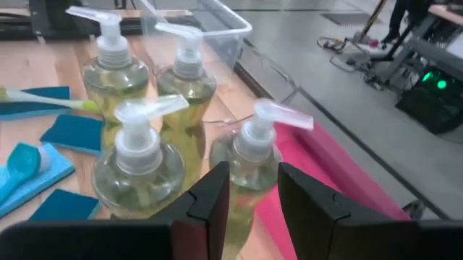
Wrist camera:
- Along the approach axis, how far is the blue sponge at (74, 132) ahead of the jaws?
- 0.288 m
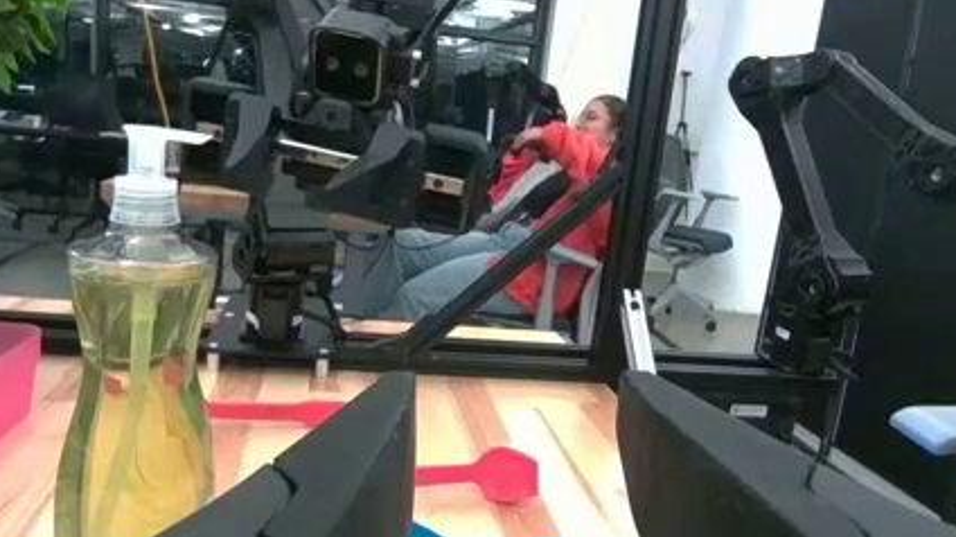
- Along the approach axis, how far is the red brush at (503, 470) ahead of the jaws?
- 0.350 m
